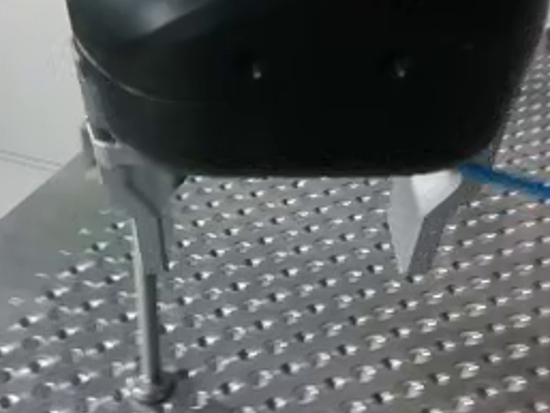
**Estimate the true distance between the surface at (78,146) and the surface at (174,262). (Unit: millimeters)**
Roughly 1264 mm.

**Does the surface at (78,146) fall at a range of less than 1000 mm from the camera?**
no

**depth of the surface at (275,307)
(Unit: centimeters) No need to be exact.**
The camera is 31 cm from the surface at (275,307).

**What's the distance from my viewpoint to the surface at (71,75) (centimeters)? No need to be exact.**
Somewhere near 140 cm.

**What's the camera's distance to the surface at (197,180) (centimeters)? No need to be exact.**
Around 40 cm.

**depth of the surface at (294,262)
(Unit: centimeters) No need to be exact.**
The camera is 34 cm from the surface at (294,262).

